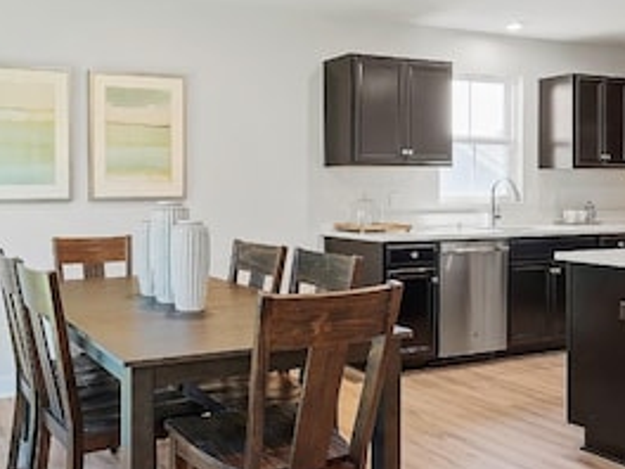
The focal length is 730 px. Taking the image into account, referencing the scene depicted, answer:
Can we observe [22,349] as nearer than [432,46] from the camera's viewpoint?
Yes

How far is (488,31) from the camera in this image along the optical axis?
6149 millimetres

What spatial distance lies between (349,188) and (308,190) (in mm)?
362

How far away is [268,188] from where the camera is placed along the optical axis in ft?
16.8

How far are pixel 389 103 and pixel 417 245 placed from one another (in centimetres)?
103

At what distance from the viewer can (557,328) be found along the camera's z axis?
5.84 meters

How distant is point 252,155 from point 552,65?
301 centimetres

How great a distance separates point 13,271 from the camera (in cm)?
245

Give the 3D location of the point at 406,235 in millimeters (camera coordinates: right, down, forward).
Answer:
(585, -3, 5083)

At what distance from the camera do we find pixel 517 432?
13.0ft

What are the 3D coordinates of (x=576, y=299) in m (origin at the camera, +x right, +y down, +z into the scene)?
(1.20, 0.29, 3.74)

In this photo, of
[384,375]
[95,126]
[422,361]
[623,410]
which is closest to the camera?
[384,375]

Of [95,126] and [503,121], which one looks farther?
[503,121]

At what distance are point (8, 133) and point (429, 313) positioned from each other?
2992mm

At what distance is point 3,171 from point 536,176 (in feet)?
14.5

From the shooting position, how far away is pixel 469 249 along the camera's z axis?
5.34m

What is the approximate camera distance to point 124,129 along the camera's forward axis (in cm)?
445

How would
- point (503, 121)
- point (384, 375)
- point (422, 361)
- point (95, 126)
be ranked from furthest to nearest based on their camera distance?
1. point (503, 121)
2. point (422, 361)
3. point (95, 126)
4. point (384, 375)

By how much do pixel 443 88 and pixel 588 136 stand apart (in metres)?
1.49

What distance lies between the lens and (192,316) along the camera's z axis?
2538mm

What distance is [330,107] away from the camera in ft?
17.5

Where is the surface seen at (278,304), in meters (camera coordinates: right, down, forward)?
(-0.10, 0.17, 1.86)
